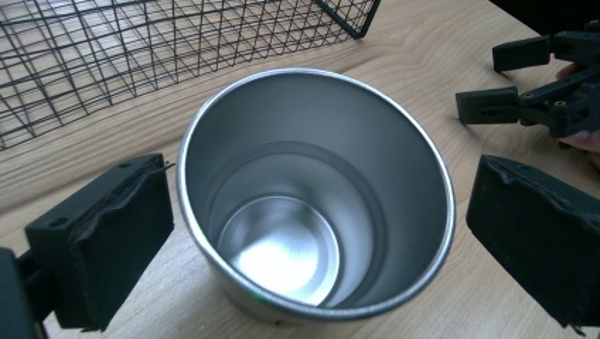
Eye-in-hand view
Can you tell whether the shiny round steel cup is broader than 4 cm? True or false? True.
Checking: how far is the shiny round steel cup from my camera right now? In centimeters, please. 15.0 cm.
